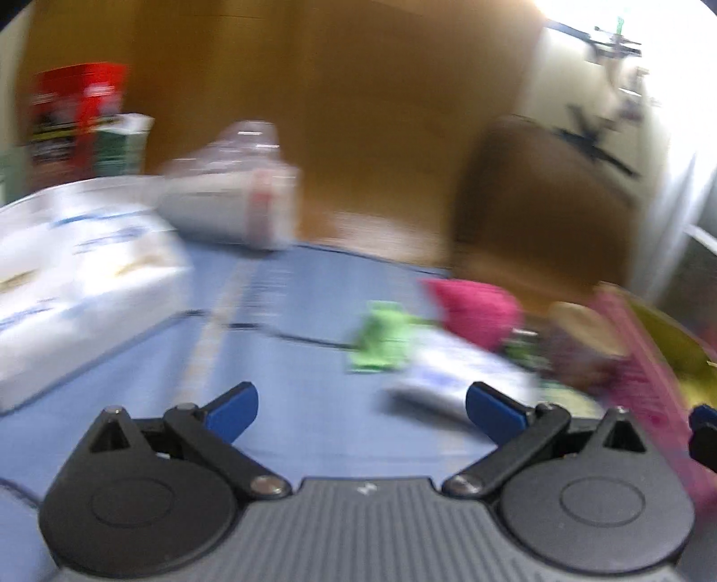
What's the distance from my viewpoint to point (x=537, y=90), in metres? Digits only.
0.352
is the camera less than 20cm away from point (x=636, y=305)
no
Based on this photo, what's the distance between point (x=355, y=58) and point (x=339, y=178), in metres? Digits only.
0.156
